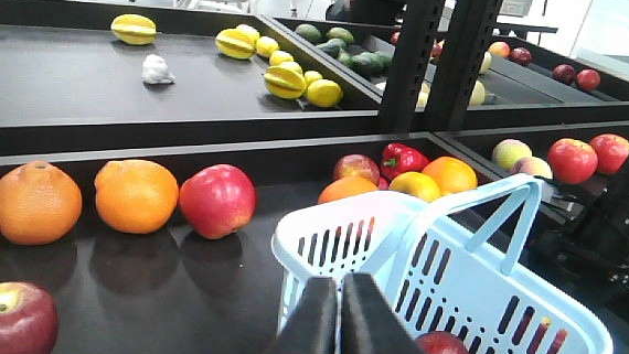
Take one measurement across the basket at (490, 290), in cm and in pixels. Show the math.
True span ≈ 28.6 cm
Opposite edges: (308, 208), (612, 345)
Span in pixels = √((612 − 308)² + (345 − 208)²) = 333 px
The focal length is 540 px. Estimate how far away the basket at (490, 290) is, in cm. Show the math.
Depth = focal length × true span ÷ span in pixels = 540 × 28.6 ÷ 333 = 46.4 cm
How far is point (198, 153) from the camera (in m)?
0.77
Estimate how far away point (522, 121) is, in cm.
130.9
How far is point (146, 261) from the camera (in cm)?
65.2
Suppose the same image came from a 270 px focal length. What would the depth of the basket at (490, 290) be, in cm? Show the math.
Depth = focal length × true span ÷ span in pixels = 270 × 28.6 ÷ 333 = 23.2 cm
